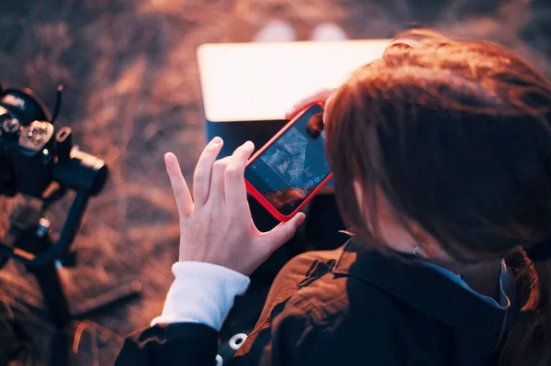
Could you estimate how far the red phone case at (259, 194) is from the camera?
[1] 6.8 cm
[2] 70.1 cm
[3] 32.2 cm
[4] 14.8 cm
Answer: 2
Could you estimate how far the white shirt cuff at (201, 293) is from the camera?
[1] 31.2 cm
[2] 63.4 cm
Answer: 2
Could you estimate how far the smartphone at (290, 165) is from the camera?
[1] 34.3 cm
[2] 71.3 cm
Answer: 2
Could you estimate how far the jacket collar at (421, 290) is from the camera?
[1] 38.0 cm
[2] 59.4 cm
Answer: 2
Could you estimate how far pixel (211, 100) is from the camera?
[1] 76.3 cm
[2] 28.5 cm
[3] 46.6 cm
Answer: 1
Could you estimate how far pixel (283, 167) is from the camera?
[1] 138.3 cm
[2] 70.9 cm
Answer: 2
